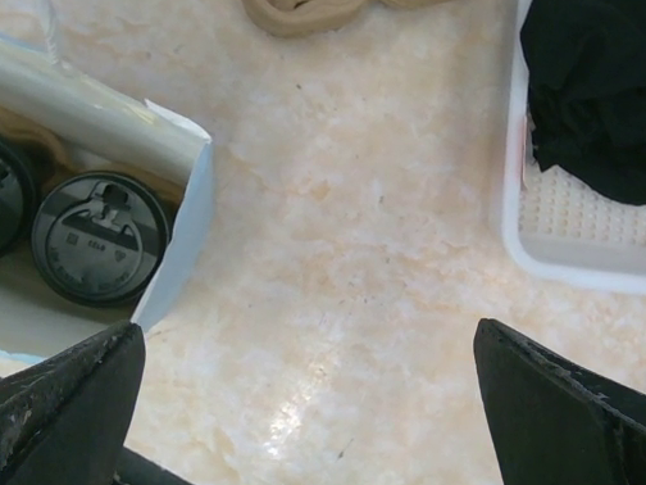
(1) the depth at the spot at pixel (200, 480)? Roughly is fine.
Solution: 48 centimetres.
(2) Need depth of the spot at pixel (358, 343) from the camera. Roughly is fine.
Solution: 51 centimetres.
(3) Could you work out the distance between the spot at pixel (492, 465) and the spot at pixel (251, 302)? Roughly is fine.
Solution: 28 centimetres.
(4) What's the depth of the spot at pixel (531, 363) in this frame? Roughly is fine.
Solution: 11 centimetres.
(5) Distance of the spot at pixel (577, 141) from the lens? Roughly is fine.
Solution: 50 centimetres.
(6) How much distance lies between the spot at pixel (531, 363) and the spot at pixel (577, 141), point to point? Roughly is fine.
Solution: 45 centimetres.
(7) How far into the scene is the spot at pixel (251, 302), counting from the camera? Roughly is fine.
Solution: 49 centimetres.
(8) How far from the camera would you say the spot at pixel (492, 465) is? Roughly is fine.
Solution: 53 centimetres.
